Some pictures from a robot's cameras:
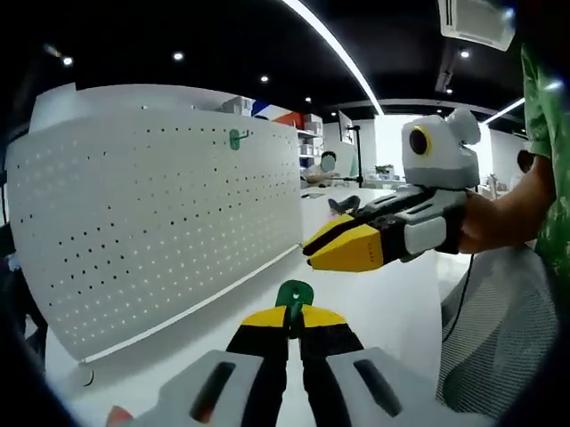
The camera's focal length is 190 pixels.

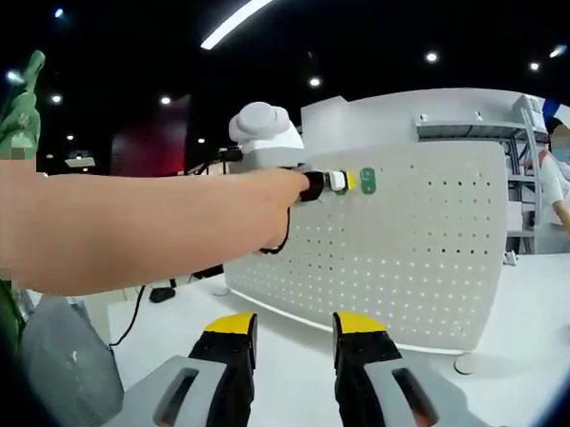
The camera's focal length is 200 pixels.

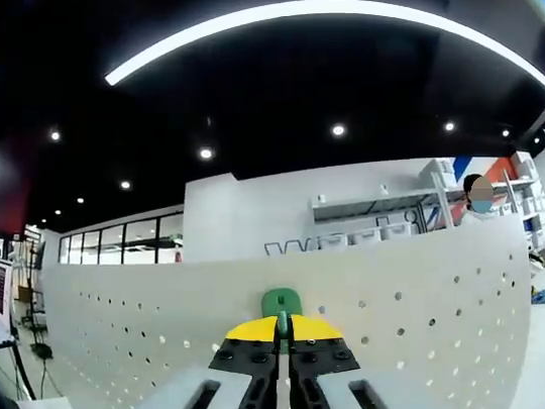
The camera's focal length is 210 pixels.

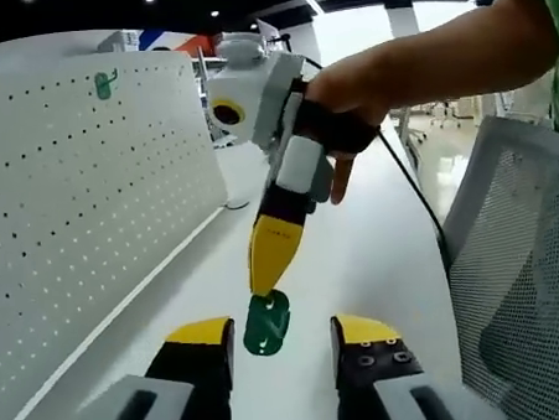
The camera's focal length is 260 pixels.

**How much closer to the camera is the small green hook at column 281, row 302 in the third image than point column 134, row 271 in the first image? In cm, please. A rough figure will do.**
9 cm.

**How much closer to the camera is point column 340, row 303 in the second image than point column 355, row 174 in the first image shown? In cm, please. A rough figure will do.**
174 cm.

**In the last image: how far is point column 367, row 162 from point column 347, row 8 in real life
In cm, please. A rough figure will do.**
~564 cm.

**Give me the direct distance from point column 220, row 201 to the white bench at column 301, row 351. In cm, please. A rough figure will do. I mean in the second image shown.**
~35 cm.

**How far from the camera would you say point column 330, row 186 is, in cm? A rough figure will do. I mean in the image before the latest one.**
~274 cm.

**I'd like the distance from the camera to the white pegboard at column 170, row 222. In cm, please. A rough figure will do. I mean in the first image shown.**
~26 cm.

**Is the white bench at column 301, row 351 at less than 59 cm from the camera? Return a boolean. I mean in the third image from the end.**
True

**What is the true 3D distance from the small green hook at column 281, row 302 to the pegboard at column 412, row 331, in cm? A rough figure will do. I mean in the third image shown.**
~9 cm.

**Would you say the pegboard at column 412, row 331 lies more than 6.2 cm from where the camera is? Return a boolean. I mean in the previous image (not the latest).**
True

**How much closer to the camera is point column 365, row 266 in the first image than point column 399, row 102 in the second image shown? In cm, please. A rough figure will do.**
203 cm.

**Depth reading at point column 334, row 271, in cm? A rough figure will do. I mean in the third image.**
~13 cm.

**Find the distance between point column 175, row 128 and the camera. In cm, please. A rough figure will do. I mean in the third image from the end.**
~70 cm.

